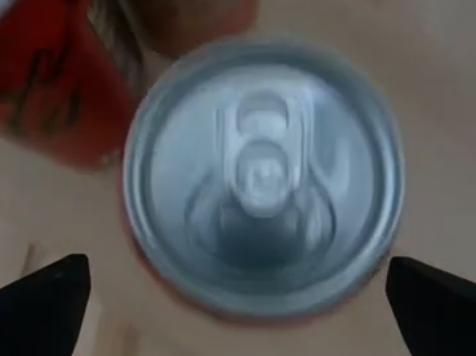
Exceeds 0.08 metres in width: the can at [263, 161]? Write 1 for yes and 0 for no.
0
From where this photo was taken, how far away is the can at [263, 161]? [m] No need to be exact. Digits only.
0.09
